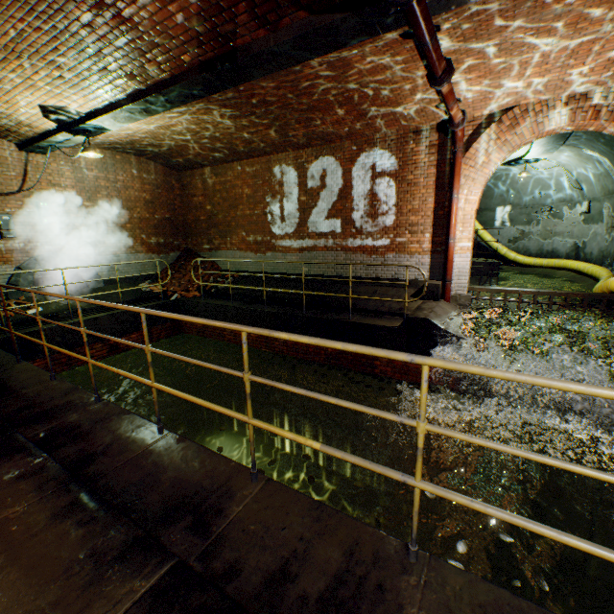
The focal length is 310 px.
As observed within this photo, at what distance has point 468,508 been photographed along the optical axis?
659cm

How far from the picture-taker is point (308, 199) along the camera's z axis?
31.1 feet

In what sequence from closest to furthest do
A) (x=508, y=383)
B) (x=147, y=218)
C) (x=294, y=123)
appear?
(x=508, y=383) → (x=294, y=123) → (x=147, y=218)

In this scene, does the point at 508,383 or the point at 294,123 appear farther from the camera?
the point at 294,123

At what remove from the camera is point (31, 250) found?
28.0 feet

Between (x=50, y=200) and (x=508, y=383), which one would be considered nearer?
(x=508, y=383)

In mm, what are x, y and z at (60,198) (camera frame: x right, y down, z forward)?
(-7220, -3195, 9008)

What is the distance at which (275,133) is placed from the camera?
27.8 feet

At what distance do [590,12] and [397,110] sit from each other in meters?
3.37

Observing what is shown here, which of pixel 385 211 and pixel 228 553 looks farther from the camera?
pixel 385 211

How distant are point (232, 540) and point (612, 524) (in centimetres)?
702

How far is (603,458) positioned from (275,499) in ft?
20.7

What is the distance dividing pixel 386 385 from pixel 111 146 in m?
10.6

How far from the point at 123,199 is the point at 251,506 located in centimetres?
1135

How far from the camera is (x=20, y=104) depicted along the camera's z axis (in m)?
6.08

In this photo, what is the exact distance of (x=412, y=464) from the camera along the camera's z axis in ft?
23.2

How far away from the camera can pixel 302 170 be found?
30.8 ft

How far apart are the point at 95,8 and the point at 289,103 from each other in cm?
381

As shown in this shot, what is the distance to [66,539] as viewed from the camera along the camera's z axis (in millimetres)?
1924

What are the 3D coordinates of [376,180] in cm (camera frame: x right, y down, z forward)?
(189, -342, 833)

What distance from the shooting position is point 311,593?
1.71m

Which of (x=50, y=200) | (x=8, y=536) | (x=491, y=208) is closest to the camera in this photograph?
(x=8, y=536)

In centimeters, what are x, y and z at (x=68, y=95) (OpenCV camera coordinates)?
(-438, -388, 564)
